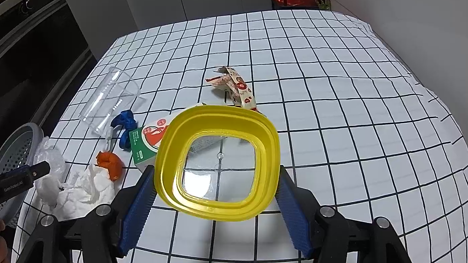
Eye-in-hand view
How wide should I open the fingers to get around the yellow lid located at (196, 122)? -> 7.3 centimeters
